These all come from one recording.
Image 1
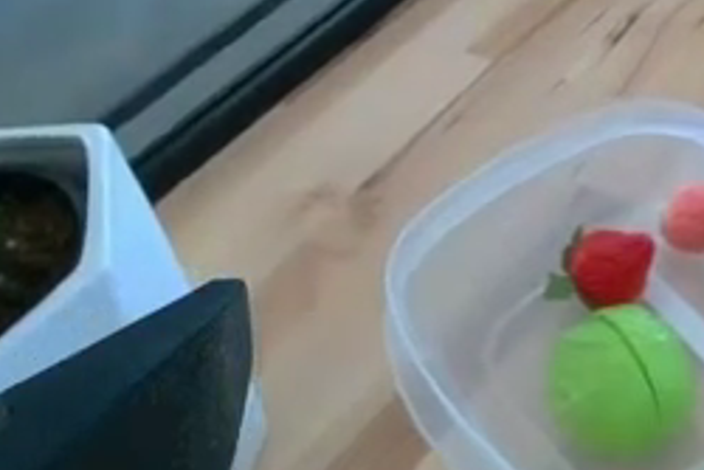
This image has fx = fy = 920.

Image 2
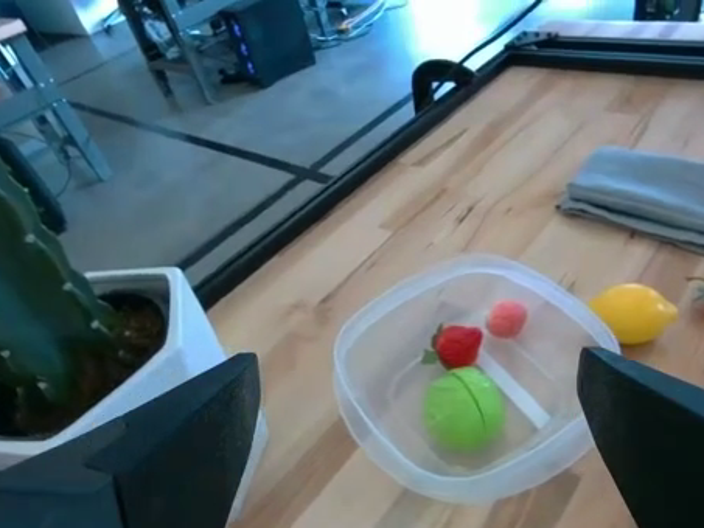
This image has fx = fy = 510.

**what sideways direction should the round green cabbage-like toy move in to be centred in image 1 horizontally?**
Left.

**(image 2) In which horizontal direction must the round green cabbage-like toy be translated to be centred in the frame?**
Left.

